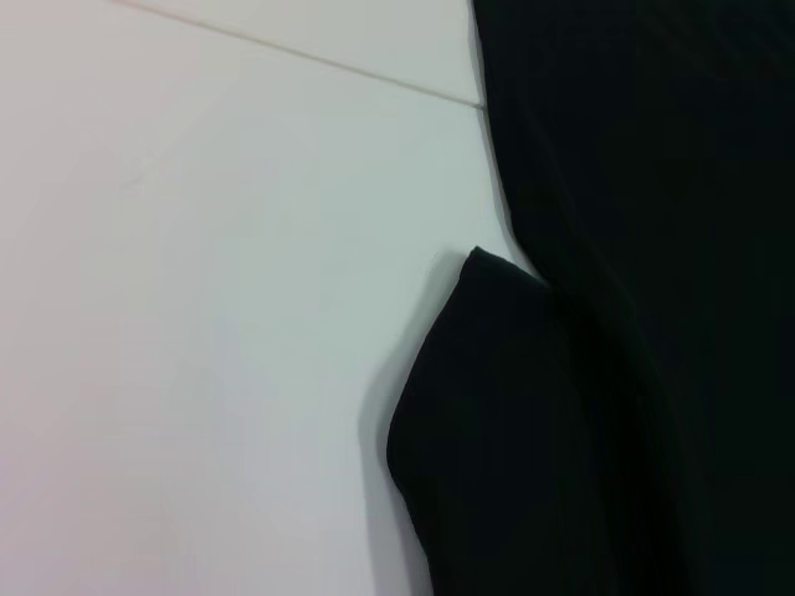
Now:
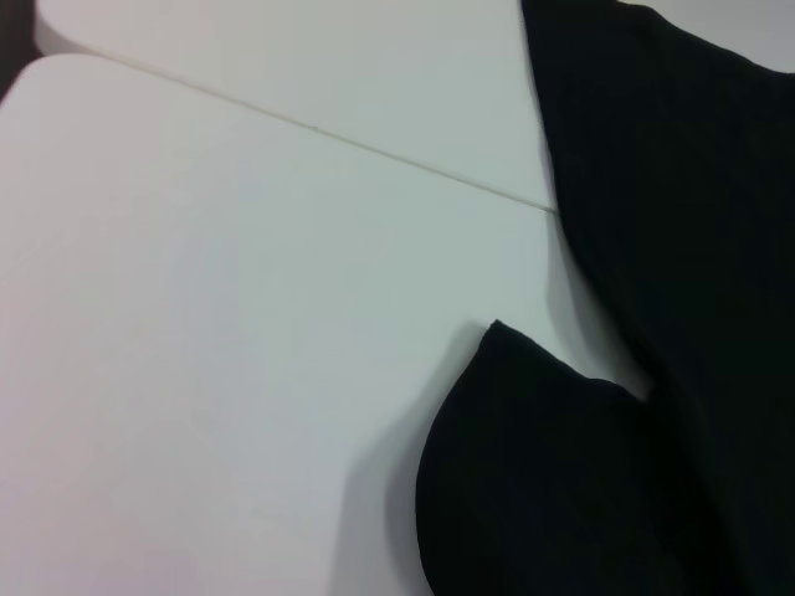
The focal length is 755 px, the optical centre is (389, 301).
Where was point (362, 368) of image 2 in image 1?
[252, 296]
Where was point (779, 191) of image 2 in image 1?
[738, 73]
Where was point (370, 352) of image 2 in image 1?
[263, 277]
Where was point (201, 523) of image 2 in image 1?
[53, 483]
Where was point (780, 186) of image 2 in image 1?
[740, 67]
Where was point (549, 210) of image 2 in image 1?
[479, 107]
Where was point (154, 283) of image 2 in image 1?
[0, 213]
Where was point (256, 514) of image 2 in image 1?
[120, 469]
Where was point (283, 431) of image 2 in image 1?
[156, 373]
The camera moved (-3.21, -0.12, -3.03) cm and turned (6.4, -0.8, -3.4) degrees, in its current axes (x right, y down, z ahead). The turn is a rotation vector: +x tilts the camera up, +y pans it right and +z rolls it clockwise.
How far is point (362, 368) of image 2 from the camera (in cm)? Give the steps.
Same point in image 1: (252, 296)
Lens distortion: small
With the camera's turn undone = (252, 296) rotated by (-6.4, 0.8, 3.4) degrees = (260, 373)
Disparity in x = 260 - 362 = -102 px
Pixels from centre = 260 - 389 = -129 px
Depth = (focal length · move right - pixels from centre · move ahead) / disparity = (755 · (-3.21) - (-129) · (-3.03)) / (-102) = (-2423.55 - 390.87) / (-102) = -2814.42 / (-102) = 27.6 cm
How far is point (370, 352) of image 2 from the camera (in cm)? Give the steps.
Same point in image 1: (263, 277)
Lens distortion: small
With the camera's turn undone = (263, 277) rotated by (-6.4, 0.8, 3.4) degrees = (273, 354)
Disparity in x = 273 - 370 = -97 px
Pixels from centre = 273 - 389 = -116 px
Depth = (focal length · move right - pixels from centre · move ahead) / disparity = (755 · (-3.21) - (-116) · (-3.03)) / (-97) = (-2423.55 - 351.48) / (-97) = -2775.03 / (-97) = 28.6 cm
